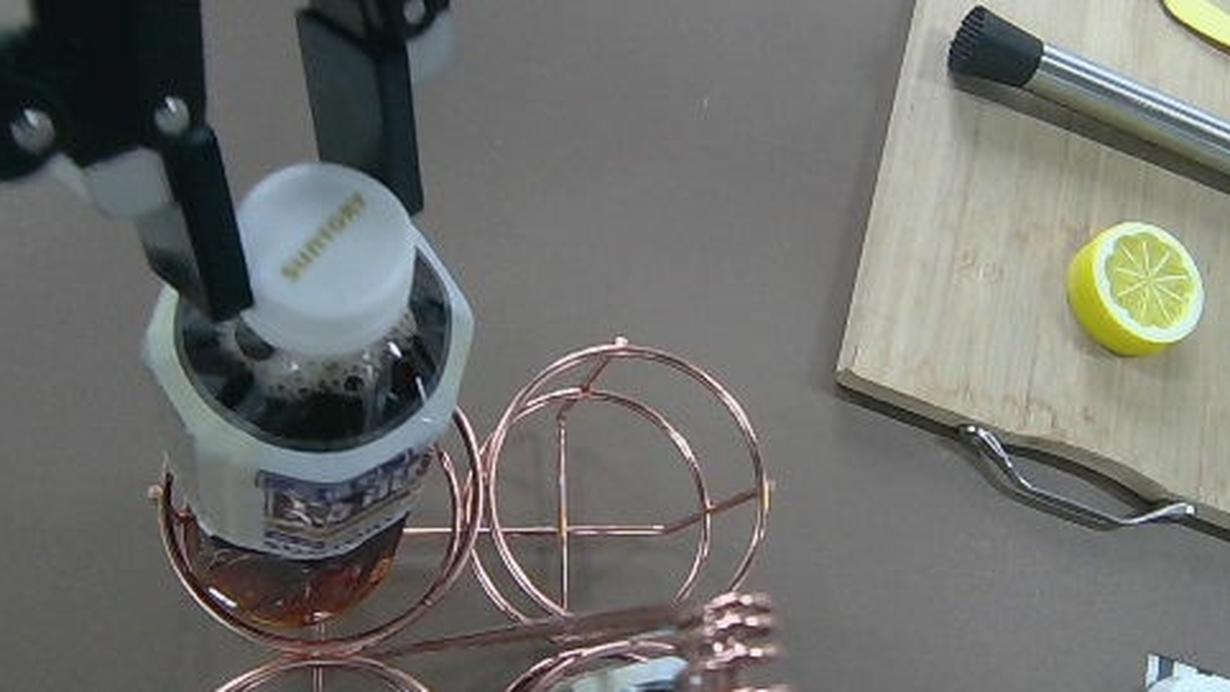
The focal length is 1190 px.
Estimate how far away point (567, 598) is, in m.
0.456
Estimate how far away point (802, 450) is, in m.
0.505
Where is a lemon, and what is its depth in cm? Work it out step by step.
Location: (1134, 279)
Edge pixels: (1100, 236), (1172, 344)
Size in the image = √((1172 - 1100)² + (344 - 236)²) = 130 px
Real size ≈ 5.8 cm
Depth = focal length × real size / size in the image = 1190 × 5.8 / 130 = 53.1 cm
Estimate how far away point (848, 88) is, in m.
0.577
